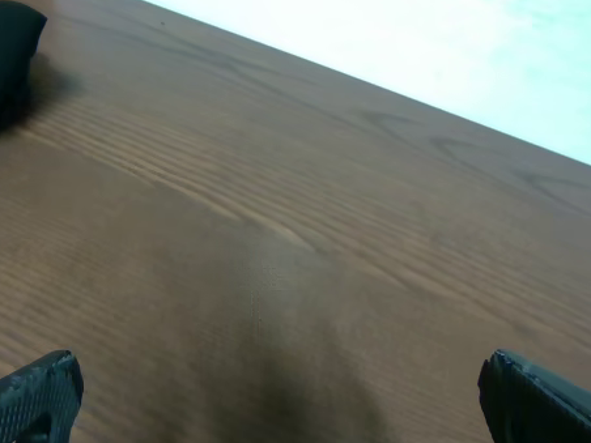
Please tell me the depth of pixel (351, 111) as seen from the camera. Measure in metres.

0.514 m

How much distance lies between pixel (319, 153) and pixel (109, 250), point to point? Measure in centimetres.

22.8 cm

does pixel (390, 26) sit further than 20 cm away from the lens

yes

